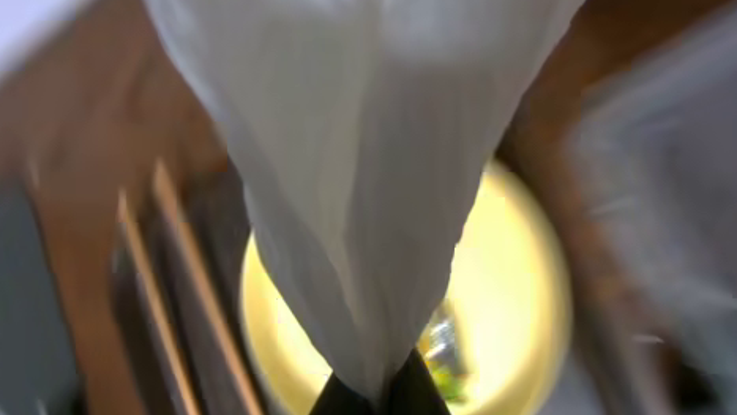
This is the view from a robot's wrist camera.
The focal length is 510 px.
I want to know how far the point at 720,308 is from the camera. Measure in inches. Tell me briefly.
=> Around 9.3 in.
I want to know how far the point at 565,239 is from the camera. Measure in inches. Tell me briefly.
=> Around 10.4 in.
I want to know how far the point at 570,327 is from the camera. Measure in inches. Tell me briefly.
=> Around 10.4 in.
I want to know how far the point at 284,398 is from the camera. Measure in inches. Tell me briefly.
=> Around 12.1 in.
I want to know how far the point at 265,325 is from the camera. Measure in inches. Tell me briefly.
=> Around 12.5 in.
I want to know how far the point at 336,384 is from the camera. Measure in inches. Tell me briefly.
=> Around 3.2 in.
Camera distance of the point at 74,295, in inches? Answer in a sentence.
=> It's 15.8 in away.
